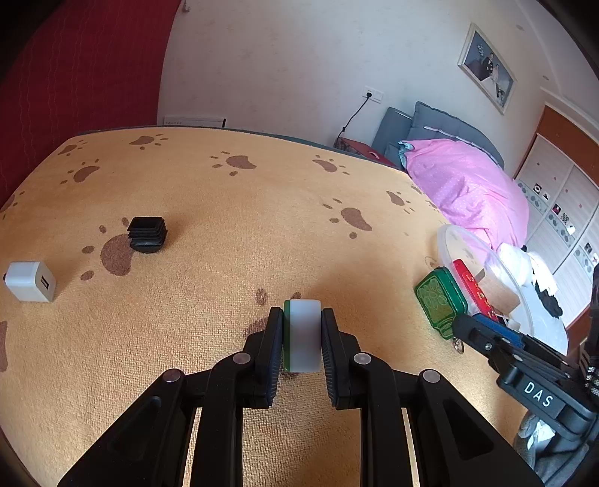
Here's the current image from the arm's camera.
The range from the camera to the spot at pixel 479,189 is 91.5 centimetres.
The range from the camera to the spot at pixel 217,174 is 24.9 centimetres.
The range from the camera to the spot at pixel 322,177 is 32.1 centimetres.
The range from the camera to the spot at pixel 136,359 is 9.9 centimetres.
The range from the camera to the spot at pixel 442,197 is 110.0 centimetres.
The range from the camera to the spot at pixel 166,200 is 19.5 centimetres.
